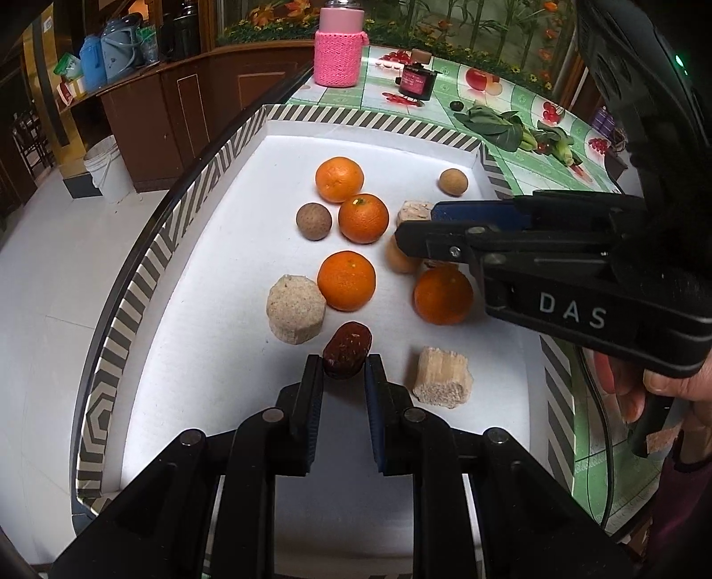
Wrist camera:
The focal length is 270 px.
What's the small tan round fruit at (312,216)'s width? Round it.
Somewhere near 2cm.
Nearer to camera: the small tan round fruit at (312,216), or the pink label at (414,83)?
Should be the small tan round fruit.
